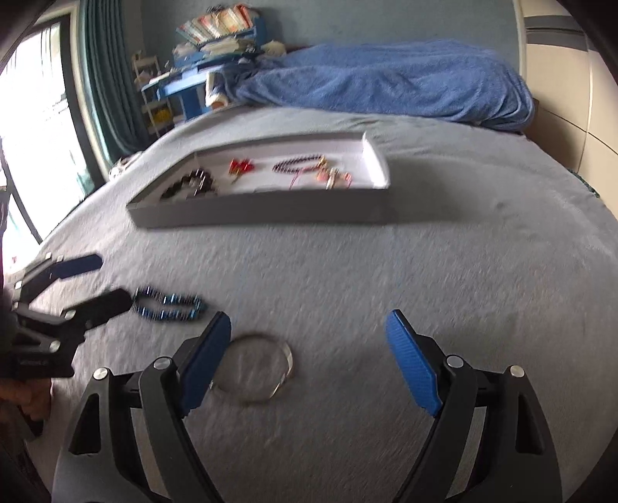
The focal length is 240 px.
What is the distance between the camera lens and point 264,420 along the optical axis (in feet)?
0.322

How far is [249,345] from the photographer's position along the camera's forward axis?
0.436 feet

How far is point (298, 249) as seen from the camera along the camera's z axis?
19.3 cm

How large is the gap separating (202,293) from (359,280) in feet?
0.381

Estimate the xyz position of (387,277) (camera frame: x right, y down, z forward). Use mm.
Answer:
(58, 17, 161)

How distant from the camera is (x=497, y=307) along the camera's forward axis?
4.97 inches

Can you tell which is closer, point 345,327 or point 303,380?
point 303,380

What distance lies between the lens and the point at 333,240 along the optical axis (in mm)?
197

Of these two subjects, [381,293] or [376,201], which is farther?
[376,201]

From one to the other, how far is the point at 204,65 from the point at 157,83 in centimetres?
40.6

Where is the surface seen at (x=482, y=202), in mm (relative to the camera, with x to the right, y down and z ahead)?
(213, -62, 225)

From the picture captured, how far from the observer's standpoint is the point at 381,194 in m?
0.184

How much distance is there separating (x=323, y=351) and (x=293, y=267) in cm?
7.0

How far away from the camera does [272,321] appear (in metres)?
0.145

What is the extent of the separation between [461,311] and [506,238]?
0.394 feet

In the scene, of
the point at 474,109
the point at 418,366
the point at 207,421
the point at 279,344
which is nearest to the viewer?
the point at 418,366

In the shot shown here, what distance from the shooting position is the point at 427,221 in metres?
0.205
